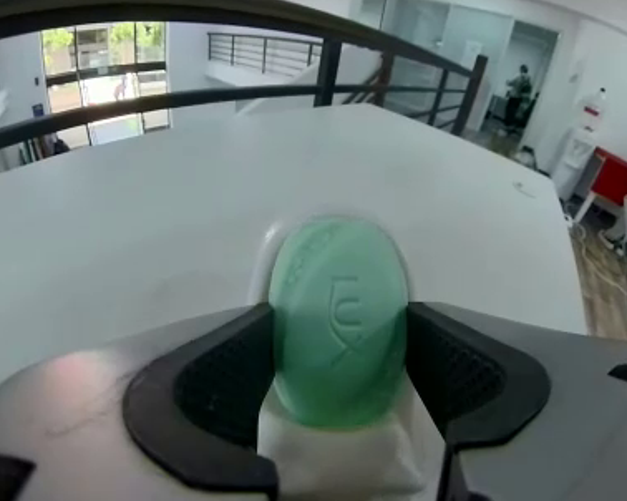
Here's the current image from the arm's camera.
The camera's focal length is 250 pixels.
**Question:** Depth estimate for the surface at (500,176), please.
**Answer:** 438 millimetres

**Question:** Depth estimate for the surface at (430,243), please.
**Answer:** 267 millimetres

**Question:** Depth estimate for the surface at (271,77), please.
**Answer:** 4898 millimetres

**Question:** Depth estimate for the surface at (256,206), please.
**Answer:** 279 millimetres

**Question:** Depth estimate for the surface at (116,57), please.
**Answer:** 4623 millimetres

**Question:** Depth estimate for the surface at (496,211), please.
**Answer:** 330 millimetres

